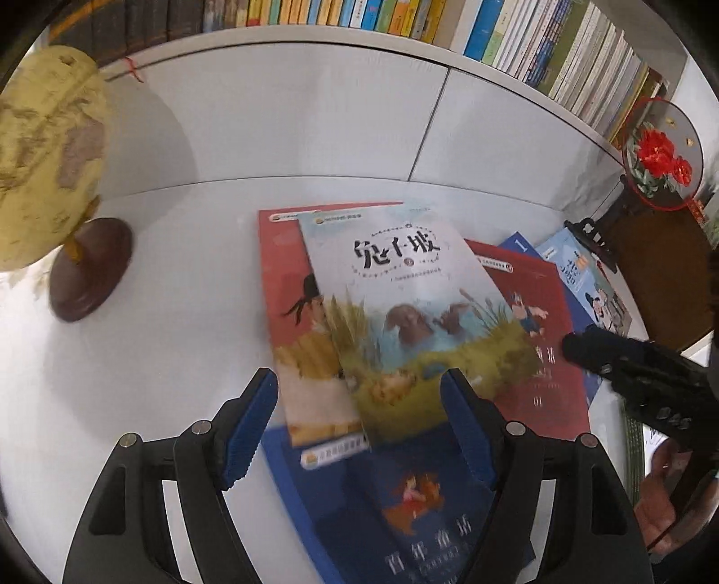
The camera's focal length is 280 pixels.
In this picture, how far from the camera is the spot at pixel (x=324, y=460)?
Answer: 16.5 cm.
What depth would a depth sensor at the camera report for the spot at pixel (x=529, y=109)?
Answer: 24.3 cm.
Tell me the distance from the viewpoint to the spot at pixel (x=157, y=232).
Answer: 23.9 cm.
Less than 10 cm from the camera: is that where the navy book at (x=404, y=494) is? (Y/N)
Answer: N.
